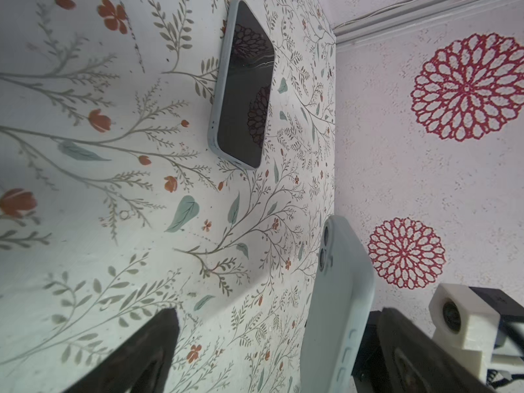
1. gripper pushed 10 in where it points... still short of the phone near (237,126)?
no
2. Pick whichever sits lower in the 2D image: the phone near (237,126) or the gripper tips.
In the 2D image, the gripper tips appear lower than the phone near (237,126).
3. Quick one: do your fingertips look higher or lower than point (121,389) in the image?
In the image, the fingertips appear higher than point (121,389).
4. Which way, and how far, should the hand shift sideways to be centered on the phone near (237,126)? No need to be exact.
Close to 4 cm left.
